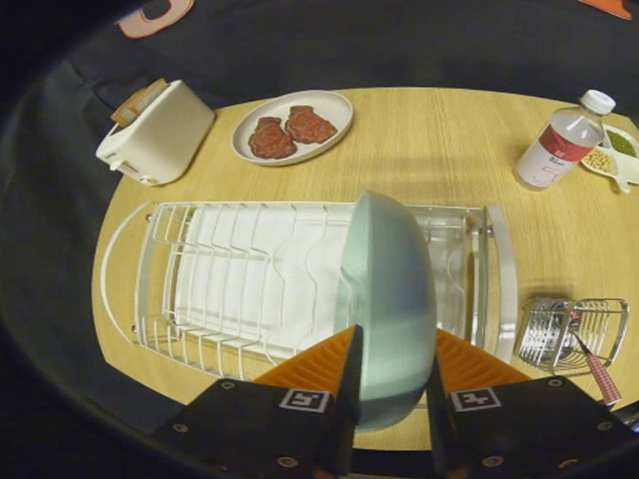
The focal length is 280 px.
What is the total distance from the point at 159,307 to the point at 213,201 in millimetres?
215

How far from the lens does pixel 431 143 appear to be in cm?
35.3

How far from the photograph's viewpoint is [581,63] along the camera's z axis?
0.768ft

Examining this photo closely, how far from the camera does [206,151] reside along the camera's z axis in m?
0.47

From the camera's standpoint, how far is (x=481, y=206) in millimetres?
307

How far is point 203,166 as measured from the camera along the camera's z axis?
46.1 centimetres

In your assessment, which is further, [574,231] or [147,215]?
[147,215]

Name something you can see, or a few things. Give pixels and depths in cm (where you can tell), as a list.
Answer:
- white toaster (156, 133): 37.6 cm
- clear bottle (562, 142)
- small wire basket (571, 332)
- spoon (601, 375)
- pale green plate (385, 276): 10.3 cm
- wooden table (445, 146): 34.5 cm

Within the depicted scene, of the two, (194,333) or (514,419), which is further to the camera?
(194,333)

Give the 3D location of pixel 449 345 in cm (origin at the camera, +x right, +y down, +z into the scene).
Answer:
(5.5, 5.5, 10.9)

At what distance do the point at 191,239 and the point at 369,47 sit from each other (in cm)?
47.0

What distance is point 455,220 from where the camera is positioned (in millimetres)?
299

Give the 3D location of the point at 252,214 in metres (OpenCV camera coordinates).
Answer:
(-0.093, -0.038, 0.383)

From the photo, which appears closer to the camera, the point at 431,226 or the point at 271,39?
the point at 431,226

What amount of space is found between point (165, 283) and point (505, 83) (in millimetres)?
711

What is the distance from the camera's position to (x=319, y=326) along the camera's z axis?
32.2 centimetres

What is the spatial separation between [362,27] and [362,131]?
23.0cm

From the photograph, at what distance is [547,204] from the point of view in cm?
27.8
